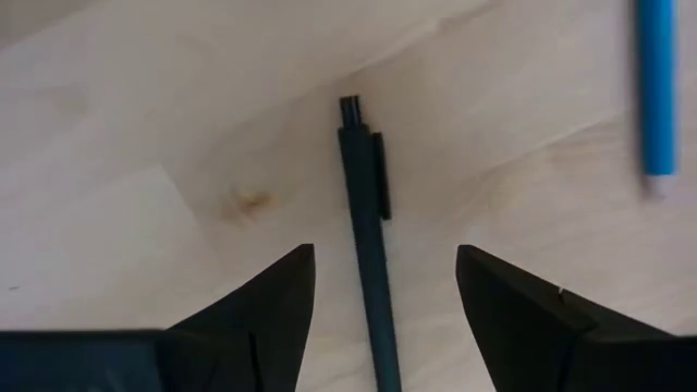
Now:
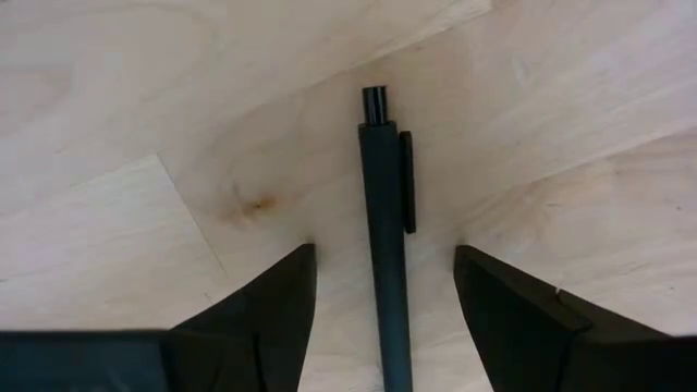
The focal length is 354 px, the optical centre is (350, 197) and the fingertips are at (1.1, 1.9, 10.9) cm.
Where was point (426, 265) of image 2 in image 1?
[402, 247]
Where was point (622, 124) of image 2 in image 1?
[554, 119]
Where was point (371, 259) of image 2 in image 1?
[355, 247]
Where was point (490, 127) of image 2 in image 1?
[448, 125]
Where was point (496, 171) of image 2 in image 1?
[455, 160]
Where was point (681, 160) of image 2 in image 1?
[602, 146]
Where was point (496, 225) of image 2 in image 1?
[459, 209]
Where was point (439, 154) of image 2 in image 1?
[407, 148]
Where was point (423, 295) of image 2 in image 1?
[402, 276]
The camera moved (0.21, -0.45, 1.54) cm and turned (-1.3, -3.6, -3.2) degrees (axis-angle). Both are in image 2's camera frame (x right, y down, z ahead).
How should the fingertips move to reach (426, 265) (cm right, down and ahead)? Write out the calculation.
In image 1: (402, 247)
Lens distortion: small
Without the rotation = (402, 247) rotated by (1.3, 3.6, 3.2) degrees = (422, 243)
Shift in y = 243 - 265 = -22 px
Pixels from centre = 243 - 197 = 46 px
Depth = (focal length · move down - pixels from centre · move ahead) / shift = (354 · (-0.45) - 46 · 1.54) / (-22) = (-159.3 - 70.84) / (-22) = -230.14 / (-22) = 10.5 cm
Right of the camera = (x - centre x) · depth / focal length = (426 - 350) · 10.5 / 354 = 2.3 cm
Down from the camera = (y - centre y) · depth / focal length = (265 - 197) · 10.5 / 354 = 2.0 cm
Offset = (right, down, depth) - fingertips = (2.3, 2.0, 10.5) - (1.1, 1.9, 10.9) = (1.2, 0.1, -0.4) cm
Between the fingers? yes
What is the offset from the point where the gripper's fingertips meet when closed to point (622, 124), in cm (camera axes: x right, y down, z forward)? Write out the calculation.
In image 1: (554, 119)
Lens distortion: small
Without the rotation = (554, 119) rotated by (1.3, 3.6, 3.2) degrees = (590, 120)
Shift in x = 590 - 622 = -32 px
Pixels from centre = 590 - 350 = 240 px
Depth = (focal length · move right - pixels from centre · move ahead) / shift = (354 · 0.21 - 240 · 1.54) / (-32) = (74.34 - 369.6) / (-32) = -295.26 / (-32) = 9.2 cm
Right of the camera = (x - centre x) · depth / focal length = (622 - 350) · 9.2 / 354 = 7.1 cm
Down from the camera = (y - centre y) · depth / focal length = (124 - 197) · 9.2 / 354 = -1.9 cm
Offset = (right, down, depth) - fingertips = (7.1, -1.9, 9.2) - (1.1, 1.9, 10.9) = (6.0, -3.8, -1.7) cm
Between the fingers? no
